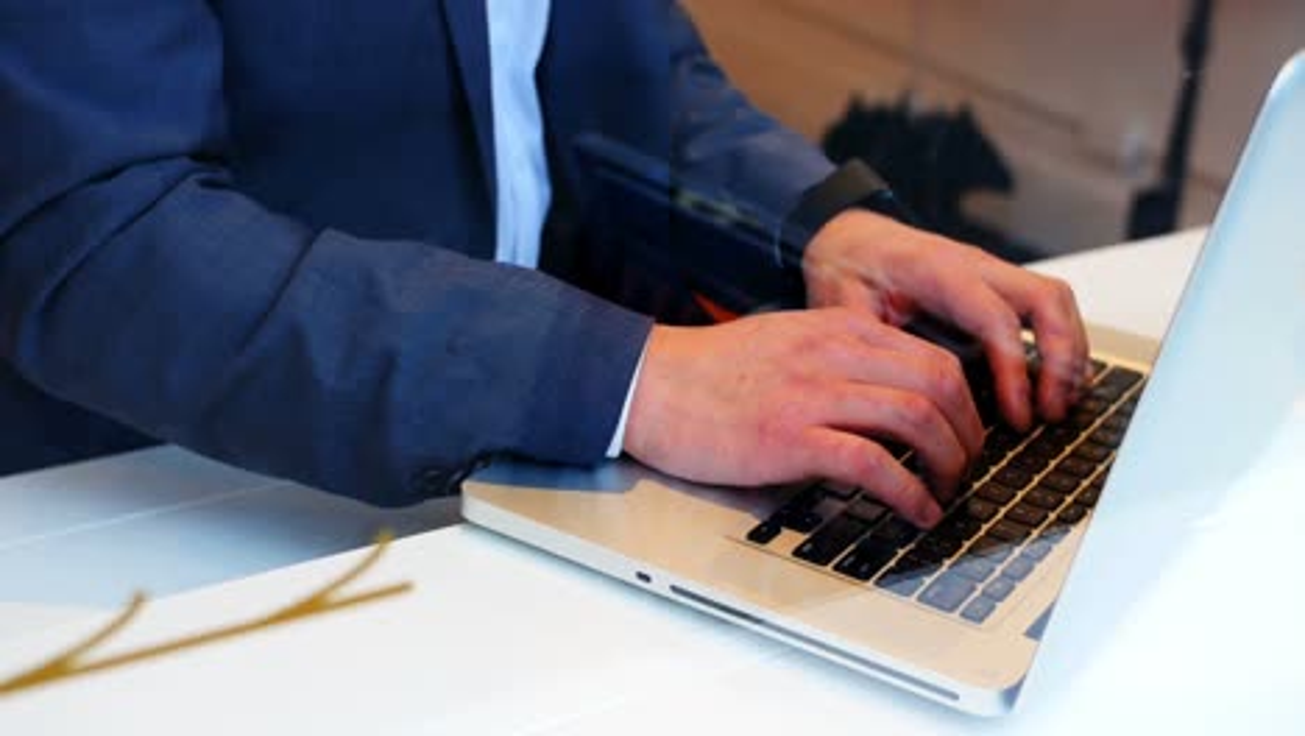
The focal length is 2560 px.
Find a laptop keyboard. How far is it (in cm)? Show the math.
Pixel: (980, 511)
Edges: (751, 542), (1136, 405)
Span in pixels = sqrt((1136 - 751)^2 + (542 - 405)^2) = 409 px
Actual span: about 17.5 cm
Distance = focal length * actual span / span in pixels = 2560 * 17.5 / 409 = 109.5 cm
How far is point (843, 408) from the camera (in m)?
1.128
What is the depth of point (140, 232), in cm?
113.1
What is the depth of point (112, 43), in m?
1.134
